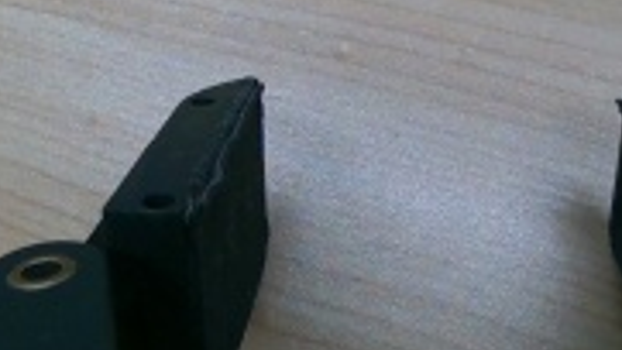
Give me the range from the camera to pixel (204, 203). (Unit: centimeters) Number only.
7.1
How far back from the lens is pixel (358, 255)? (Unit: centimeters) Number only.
10.7
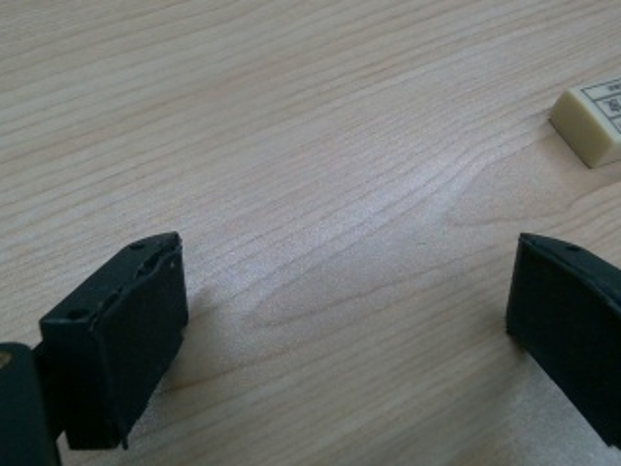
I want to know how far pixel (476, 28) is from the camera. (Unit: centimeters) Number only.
15.6
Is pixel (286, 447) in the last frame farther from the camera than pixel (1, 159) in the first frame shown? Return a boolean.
false
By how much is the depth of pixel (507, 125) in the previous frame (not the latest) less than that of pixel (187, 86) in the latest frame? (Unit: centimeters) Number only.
2.6
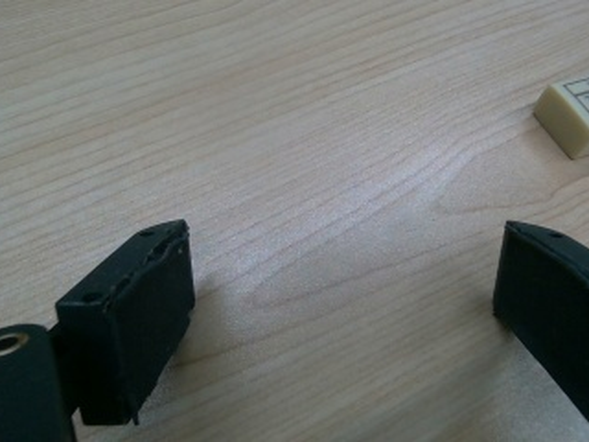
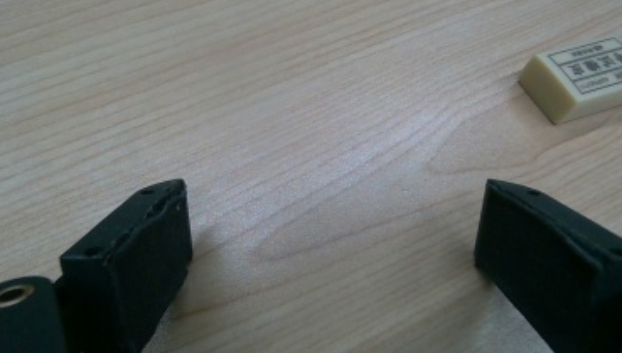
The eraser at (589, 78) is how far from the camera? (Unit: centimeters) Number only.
11.9
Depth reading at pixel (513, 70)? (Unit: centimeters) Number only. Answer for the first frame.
11.8
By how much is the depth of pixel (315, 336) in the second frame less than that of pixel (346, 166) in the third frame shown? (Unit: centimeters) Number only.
2.2
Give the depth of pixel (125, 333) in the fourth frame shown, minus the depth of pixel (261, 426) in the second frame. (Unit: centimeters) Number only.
-3.0
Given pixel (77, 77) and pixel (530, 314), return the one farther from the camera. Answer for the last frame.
pixel (77, 77)
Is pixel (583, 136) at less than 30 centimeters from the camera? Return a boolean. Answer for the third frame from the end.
true
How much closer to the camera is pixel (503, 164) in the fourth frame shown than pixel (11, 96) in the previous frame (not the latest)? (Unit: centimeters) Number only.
2.2
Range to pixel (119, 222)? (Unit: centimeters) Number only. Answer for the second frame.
11.6
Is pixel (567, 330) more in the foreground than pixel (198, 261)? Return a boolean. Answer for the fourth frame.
true
